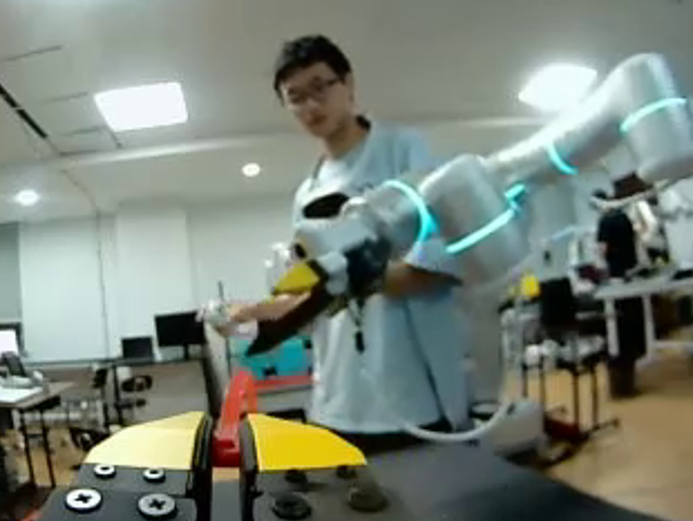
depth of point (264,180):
4919 mm
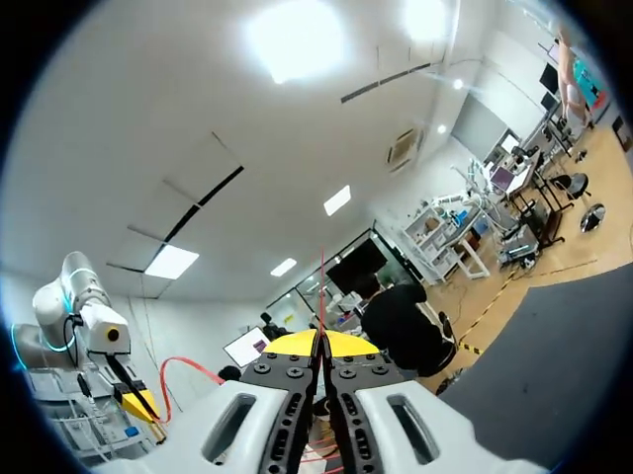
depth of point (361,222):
5806 mm
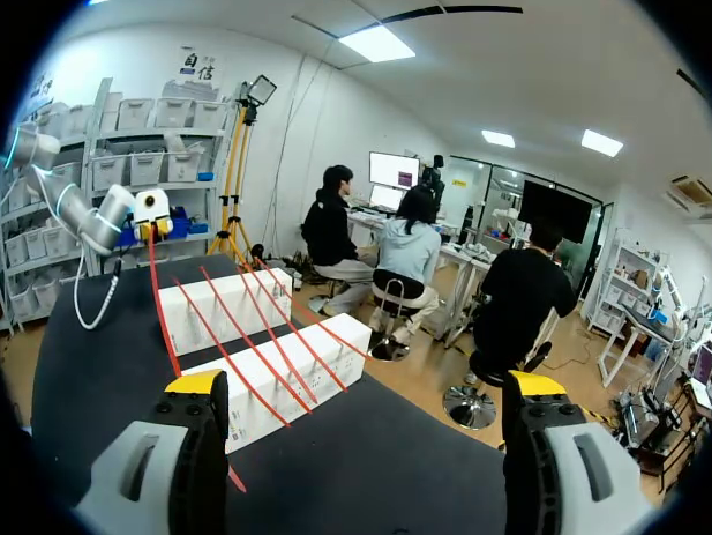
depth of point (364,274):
1900 mm
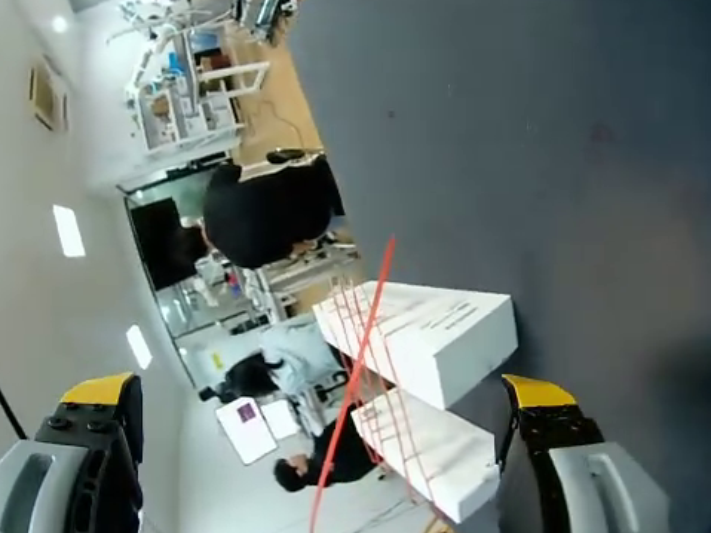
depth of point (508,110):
207 mm
